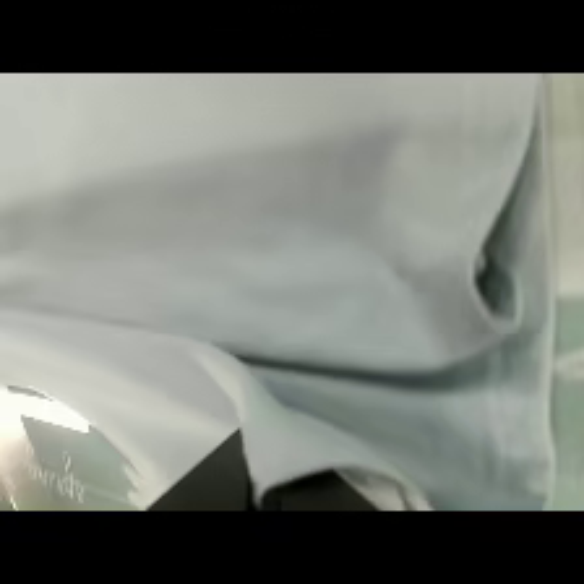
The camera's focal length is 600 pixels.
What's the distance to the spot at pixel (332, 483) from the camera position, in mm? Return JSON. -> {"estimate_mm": 144}
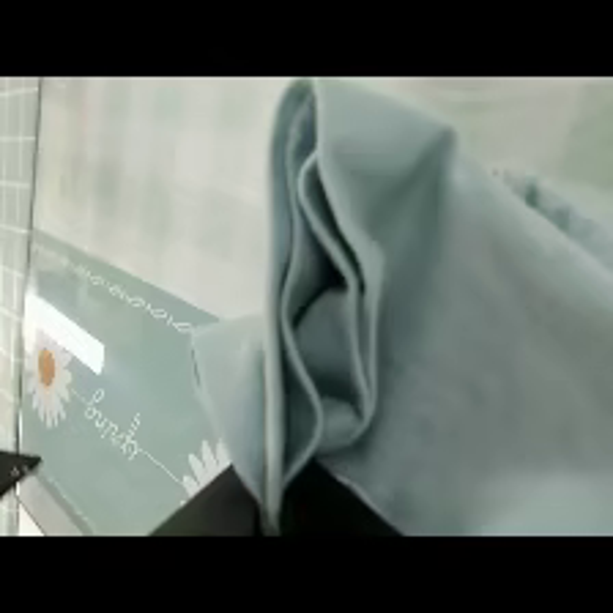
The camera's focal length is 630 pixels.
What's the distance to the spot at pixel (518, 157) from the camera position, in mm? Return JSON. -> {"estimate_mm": 252}
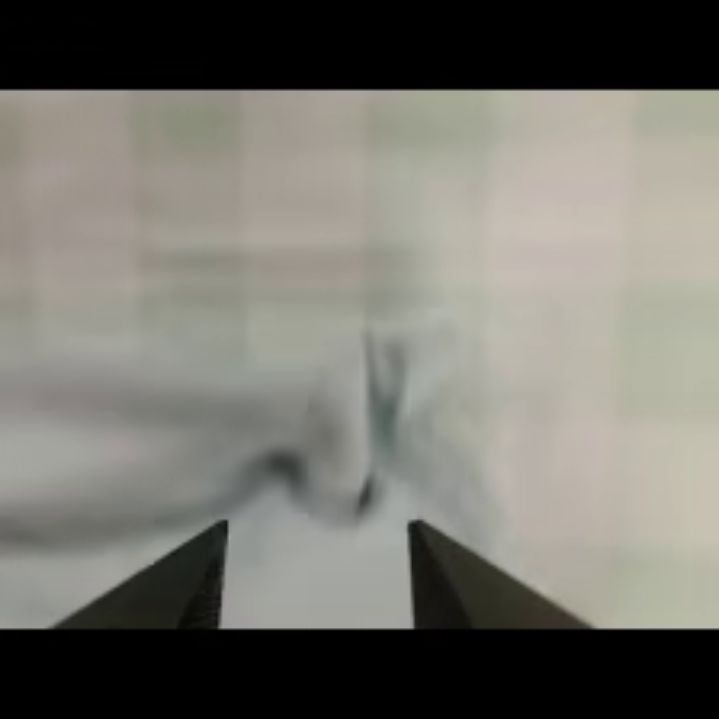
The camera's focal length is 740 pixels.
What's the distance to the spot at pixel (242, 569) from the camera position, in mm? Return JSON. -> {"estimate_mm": 292}
